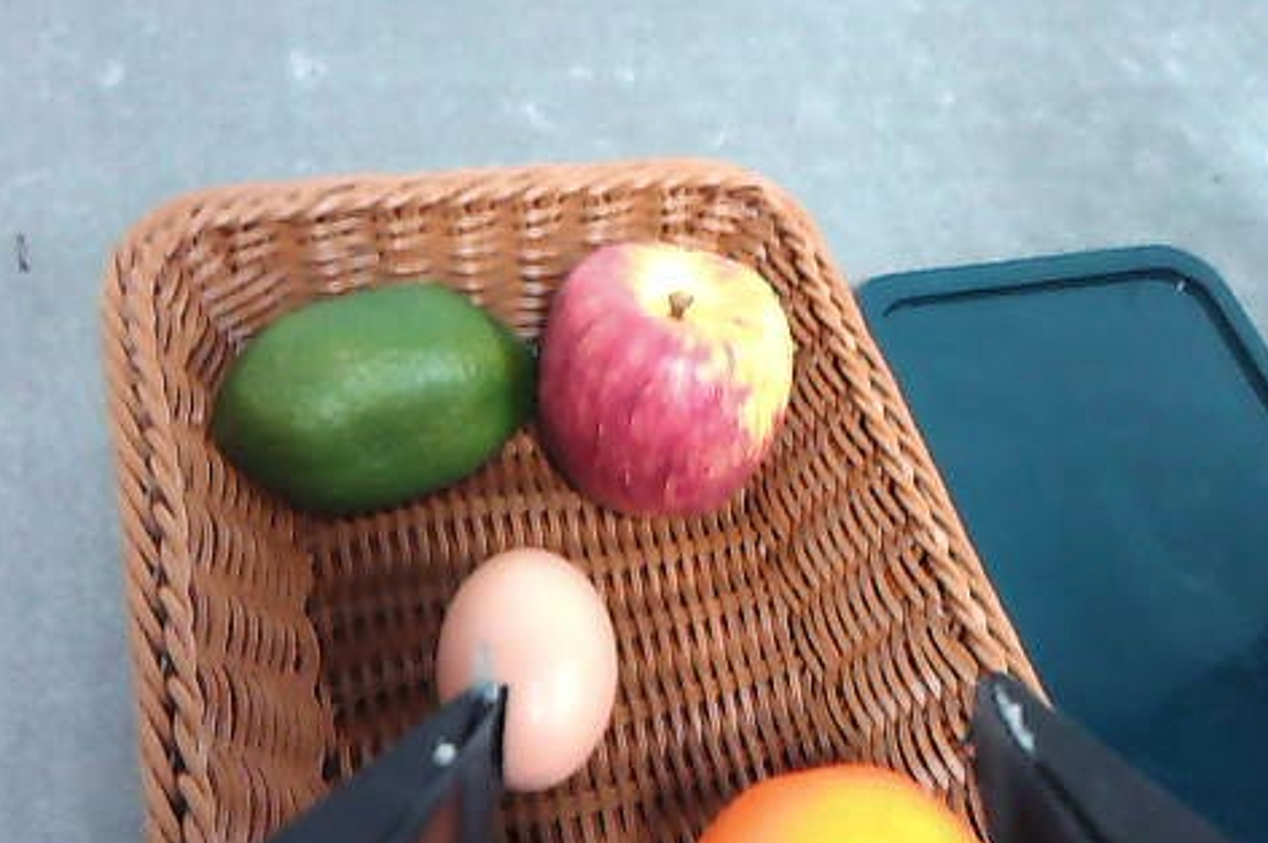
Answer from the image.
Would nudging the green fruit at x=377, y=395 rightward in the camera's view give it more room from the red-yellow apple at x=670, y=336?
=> no
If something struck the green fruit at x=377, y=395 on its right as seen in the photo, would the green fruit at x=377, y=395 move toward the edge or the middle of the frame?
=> the edge
